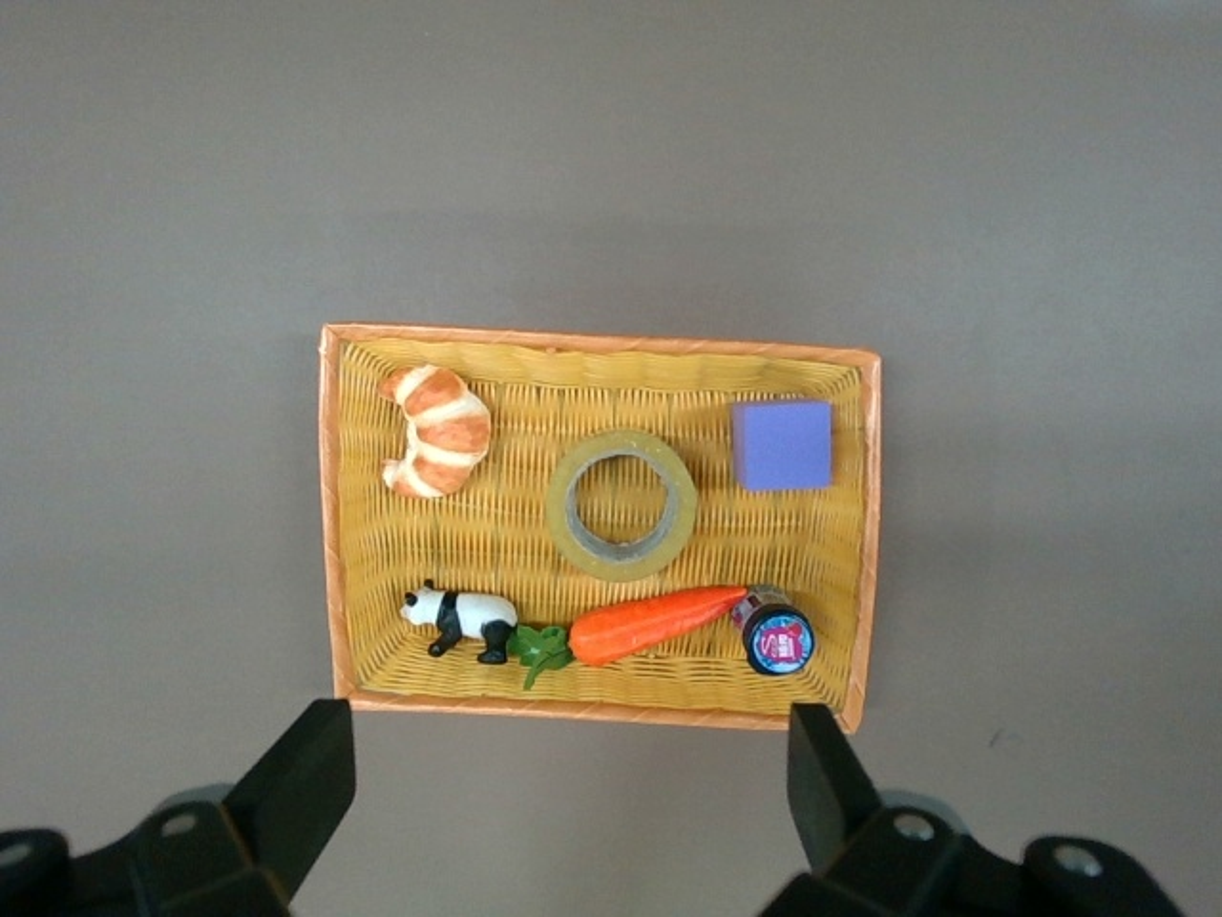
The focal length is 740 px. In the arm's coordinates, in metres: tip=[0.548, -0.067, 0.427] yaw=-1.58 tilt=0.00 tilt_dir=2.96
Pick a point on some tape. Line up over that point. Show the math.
Tape: at (613, 562)
Spot straight below the gripper: (605, 495)
Error right in the picture ≈ 0.005 m
Error up in the picture ≈ -0.044 m
Picture right, in the arm's axes = (cos(yaw), sin(yaw)) = (cos(-1.58), sin(-1.58)) = (-0.009, -1.000)
Picture up, in the arm's axes = (-sin(yaw), cos(yaw)) = (1.000, -0.009)
Move = error right * picture right + error up * picture up = 0.005 * (-0.009, -1.000) + (-0.044) * (1.000, -0.009) = (-0.044, -0.005) m
Target = tip + move = (0.548, -0.067) + (-0.044, -0.005) = (0.504, -0.072) m
Distance to move = sqrt((-0.044)^2 + (-0.005)^2) = 0.044 m
Lined up to begin with (within 0.02 m)? 0.044 >= 0.02, so no
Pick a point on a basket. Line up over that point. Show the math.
Basket: at (554, 390)
Spot straight below the gripper: (605, 495)
Error right in the picture ≈ -0.039 m
Error up in the picture ≈ 0.084 m
Picture right, in the arm's axes = (cos(yaw), sin(yaw)) = (cos(-1.58), sin(-1.58)) = (-0.009, -1.000)
Picture up, in the arm's axes = (-sin(yaw), cos(yaw)) = (1.000, -0.009)
Move = error right * picture right + error up * picture up = -0.039 * (-0.009, -1.000) + 0.084 * (1.000, -0.009) = (0.084, 0.038) m
Target = tip + move = (0.548, -0.067) + (0.084, 0.038) = (0.632, -0.029) m
Distance to move = sqrt(0.084^2 + 0.038^2) = 0.092 m
Lined up to begin with (within 0.02 m)? 0.092 >= 0.02, so no
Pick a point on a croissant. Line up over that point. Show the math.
Croissant: at (447, 419)
Spot straight below the gripper: (605, 495)
Error right in the picture ≈ -0.113 m
Error up in the picture ≈ 0.064 m
Picture right, in the arm's axes = (cos(yaw), sin(yaw)) = (cos(-1.58), sin(-1.58)) = (-0.009, -1.000)
Picture up, in the arm's axes = (-sin(yaw), cos(yaw)) = (1.000, -0.009)
Move = error right * picture right + error up * picture up = -0.113 * (-0.009, -1.000) + 0.064 * (1.000, -0.009) = (0.065, 0.112) m
Target = tip + move = (0.548, -0.067) + (0.065, 0.112) = (0.613, 0.045) m
Distance to move = sqrt(0.065^2 + 0.112^2) = 0.129 m
Lined up to begin with (within 0.02 m)? 0.129 >= 0.02, so no
